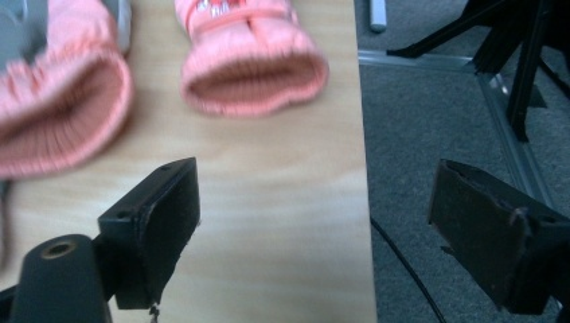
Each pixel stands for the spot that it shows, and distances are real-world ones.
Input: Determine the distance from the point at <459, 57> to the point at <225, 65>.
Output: Around 132.6 cm.
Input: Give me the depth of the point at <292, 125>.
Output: It's about 20.9 cm away.
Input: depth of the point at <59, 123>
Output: Estimated at 17.8 cm.
